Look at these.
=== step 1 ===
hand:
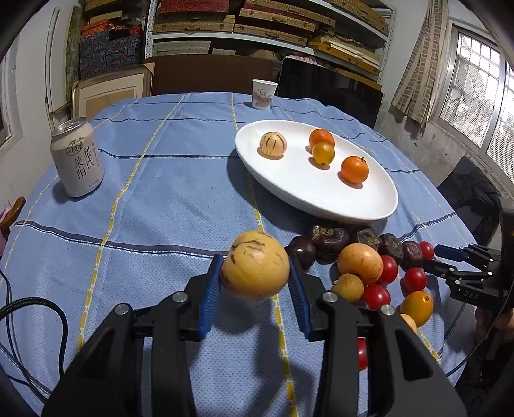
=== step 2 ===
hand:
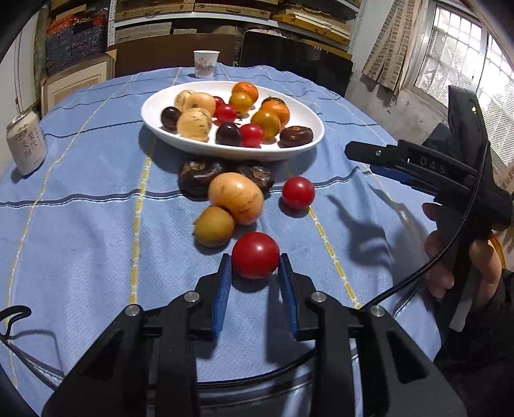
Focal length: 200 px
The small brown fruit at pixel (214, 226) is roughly 2.7 centimetres across.
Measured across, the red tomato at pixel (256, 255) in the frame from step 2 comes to 3.0 centimetres.
